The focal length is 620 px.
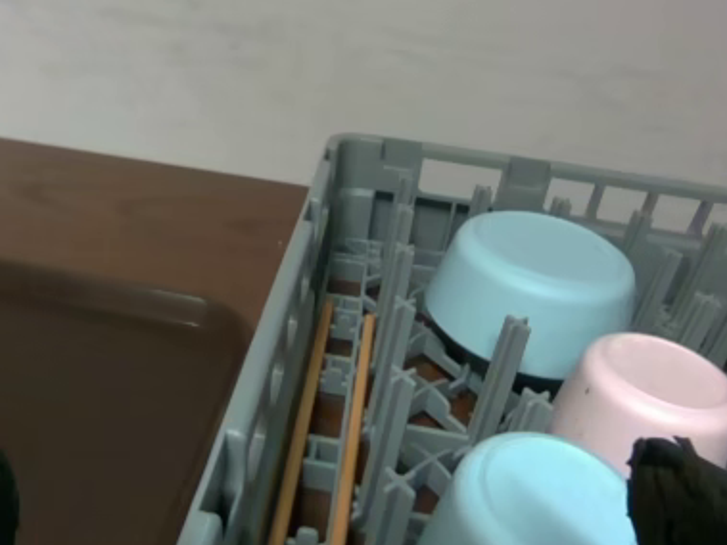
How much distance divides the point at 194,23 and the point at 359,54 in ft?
0.506

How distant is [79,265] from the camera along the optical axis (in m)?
0.443

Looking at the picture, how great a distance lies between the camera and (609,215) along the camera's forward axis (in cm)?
49.1

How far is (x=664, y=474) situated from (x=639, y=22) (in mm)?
535

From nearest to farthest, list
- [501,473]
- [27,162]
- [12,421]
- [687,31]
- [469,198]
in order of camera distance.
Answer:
[501,473], [12,421], [469,198], [687,31], [27,162]

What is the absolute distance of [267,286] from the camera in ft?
1.505

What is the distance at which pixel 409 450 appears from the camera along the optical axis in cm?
31.3

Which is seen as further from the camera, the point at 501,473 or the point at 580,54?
the point at 580,54

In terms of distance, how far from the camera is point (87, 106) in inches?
23.67

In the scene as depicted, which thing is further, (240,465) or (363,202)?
(363,202)

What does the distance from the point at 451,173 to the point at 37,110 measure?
1.404ft

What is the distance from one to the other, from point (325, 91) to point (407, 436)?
14.30 inches

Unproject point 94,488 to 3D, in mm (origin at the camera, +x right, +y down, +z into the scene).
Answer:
(-125, 100, 279)

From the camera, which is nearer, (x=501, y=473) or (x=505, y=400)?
(x=501, y=473)

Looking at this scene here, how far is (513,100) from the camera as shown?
569 mm

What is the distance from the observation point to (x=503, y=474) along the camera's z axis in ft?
0.614

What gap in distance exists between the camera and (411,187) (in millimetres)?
479

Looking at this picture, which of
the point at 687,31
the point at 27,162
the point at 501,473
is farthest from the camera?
the point at 27,162

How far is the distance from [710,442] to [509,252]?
145 millimetres

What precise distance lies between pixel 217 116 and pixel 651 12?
38.8 centimetres

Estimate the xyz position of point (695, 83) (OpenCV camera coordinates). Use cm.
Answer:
(28.0, -16.0, 55.0)

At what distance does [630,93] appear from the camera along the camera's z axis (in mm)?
558

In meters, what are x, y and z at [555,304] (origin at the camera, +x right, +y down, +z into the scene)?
(0.095, 0.016, 0.320)
